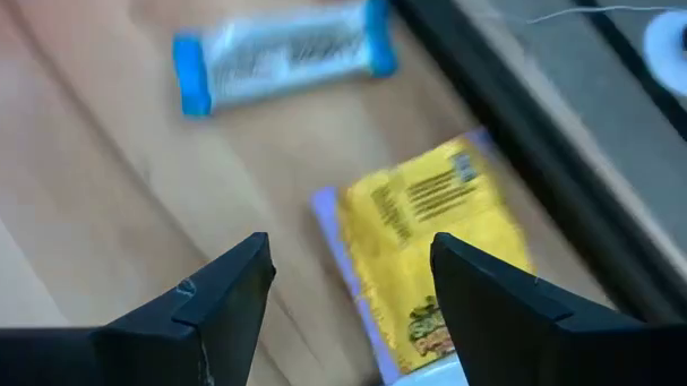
fingertips to the yellow packet near 402,259 along approach axis (millimetres) = 29
planar TCP move to the yellow packet near 402,259 (millimetres) = 20 right; 21 down
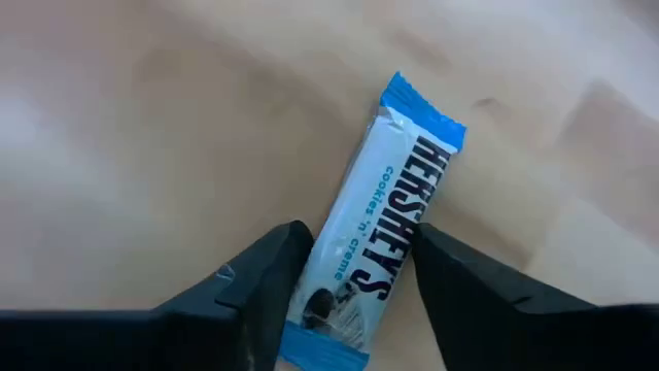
planar TCP move to the blue-and-white candy near 386,223 (millimetres) = 6 right; 12 up
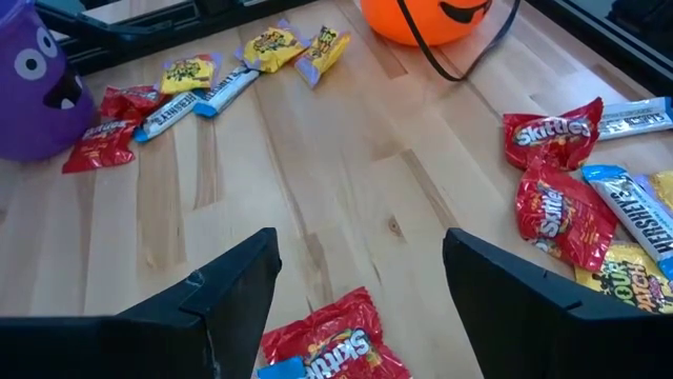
planar TCP move to the red packet near 337,342 (millimetres) = 9 left; 117 down
